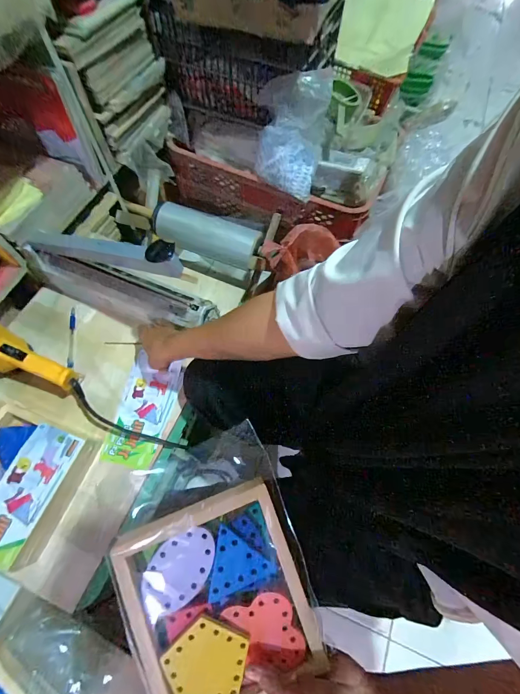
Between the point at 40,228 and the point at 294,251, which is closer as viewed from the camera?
the point at 40,228

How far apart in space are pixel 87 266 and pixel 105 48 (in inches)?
17.00

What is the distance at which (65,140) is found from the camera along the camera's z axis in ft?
2.15

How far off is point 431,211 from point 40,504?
1.928 ft

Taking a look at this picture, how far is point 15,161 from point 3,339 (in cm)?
42.7

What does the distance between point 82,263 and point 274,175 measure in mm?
505

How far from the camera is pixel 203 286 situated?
683mm

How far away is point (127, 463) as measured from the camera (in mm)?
538

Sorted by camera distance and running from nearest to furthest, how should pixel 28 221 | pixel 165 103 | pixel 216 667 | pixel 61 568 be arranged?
pixel 216 667
pixel 61 568
pixel 28 221
pixel 165 103

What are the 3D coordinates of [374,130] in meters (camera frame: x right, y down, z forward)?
(0.315, -0.597, 0.871)

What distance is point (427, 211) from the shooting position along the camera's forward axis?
21.6cm

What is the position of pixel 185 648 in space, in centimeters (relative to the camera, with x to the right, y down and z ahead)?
(-6.9, 28.0, 29.2)

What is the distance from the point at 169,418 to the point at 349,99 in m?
0.87

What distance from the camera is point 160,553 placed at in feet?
1.00

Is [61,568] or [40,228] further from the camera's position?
[40,228]

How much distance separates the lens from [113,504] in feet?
1.69

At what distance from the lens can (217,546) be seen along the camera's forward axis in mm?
307

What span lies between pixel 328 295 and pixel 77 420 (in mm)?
510

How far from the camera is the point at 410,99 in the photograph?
1213 mm

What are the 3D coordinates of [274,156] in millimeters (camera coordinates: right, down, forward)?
(35, -469, 775)

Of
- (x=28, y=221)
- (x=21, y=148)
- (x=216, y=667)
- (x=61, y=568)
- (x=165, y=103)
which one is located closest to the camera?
(x=216, y=667)

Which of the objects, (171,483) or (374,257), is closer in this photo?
(374,257)

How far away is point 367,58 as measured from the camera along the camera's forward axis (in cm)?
105.4
